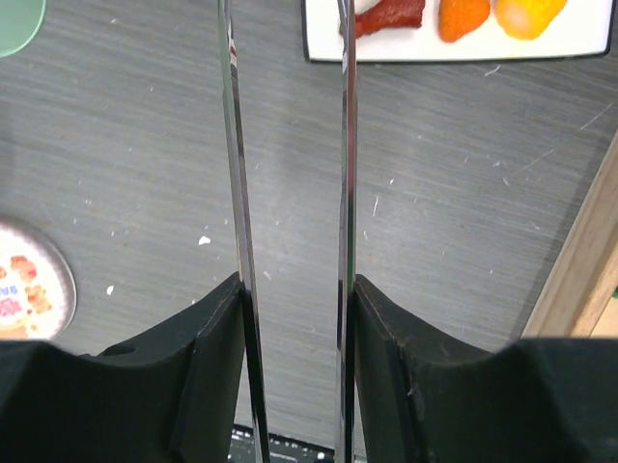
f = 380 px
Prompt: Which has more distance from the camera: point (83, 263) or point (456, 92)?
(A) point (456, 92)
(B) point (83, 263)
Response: (B) point (83, 263)

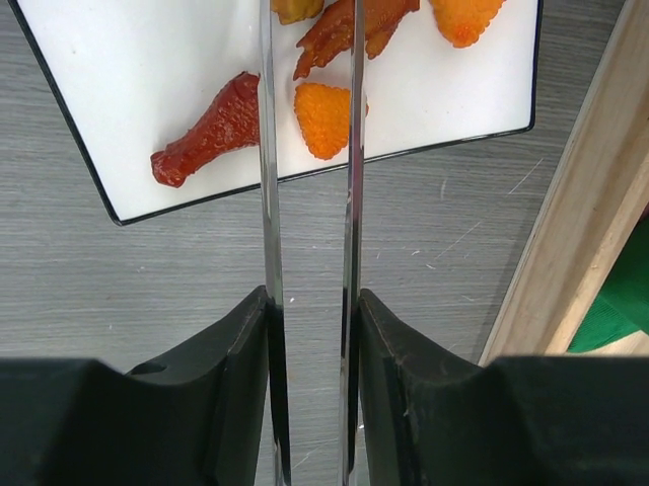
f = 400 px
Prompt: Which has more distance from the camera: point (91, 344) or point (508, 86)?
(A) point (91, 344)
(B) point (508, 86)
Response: (A) point (91, 344)

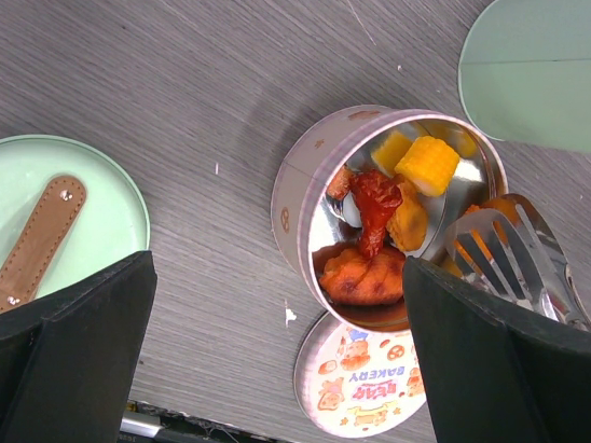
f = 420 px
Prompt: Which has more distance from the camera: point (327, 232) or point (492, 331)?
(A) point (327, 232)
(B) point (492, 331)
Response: (A) point (327, 232)

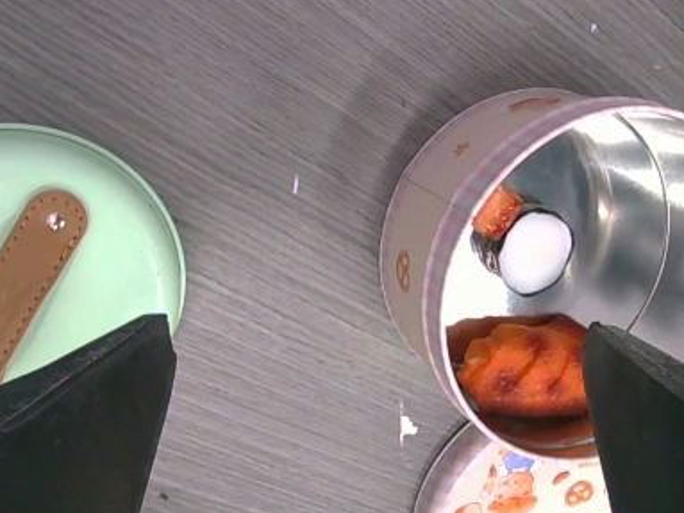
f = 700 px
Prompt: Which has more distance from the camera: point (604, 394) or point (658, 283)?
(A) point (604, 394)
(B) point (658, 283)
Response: (B) point (658, 283)

